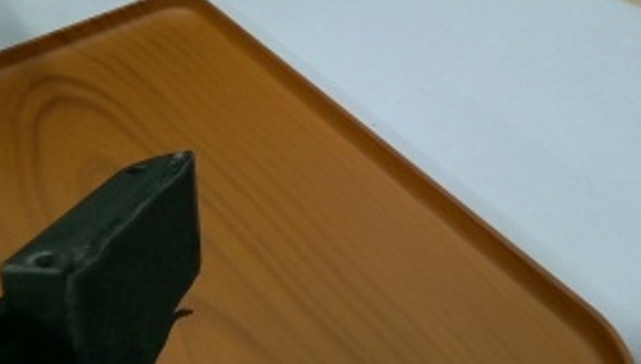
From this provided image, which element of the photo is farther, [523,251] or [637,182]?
[637,182]

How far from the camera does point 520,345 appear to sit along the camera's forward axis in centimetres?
20.0

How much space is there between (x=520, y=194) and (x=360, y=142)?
0.275 feet

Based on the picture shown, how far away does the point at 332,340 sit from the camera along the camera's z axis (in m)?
0.21

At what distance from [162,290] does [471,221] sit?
6.83 inches

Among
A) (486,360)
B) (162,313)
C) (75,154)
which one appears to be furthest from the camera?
(75,154)

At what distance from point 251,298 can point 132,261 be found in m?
0.16

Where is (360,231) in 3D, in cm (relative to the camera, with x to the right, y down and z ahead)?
(1.8, 2.2, 24.4)

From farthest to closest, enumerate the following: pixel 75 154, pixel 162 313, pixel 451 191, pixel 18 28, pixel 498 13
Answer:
pixel 18 28, pixel 498 13, pixel 75 154, pixel 451 191, pixel 162 313

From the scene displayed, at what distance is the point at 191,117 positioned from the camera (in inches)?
12.10

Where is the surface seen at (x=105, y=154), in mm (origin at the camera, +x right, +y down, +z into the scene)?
(-113, -15, 295)

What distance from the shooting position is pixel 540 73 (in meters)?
0.31

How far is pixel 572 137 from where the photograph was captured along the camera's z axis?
0.27m

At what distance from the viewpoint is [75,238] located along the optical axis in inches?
2.67

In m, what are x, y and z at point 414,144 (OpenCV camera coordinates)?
(0.050, -0.020, 0.279)

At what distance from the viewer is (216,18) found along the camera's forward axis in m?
0.36

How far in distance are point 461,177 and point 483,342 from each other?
0.09 meters

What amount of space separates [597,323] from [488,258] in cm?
4.9

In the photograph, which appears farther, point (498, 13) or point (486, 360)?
point (498, 13)

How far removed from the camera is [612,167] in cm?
25.5

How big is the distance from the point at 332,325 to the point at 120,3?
310 mm

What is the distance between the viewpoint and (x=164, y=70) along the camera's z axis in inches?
13.38

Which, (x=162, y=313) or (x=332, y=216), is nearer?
(x=162, y=313)
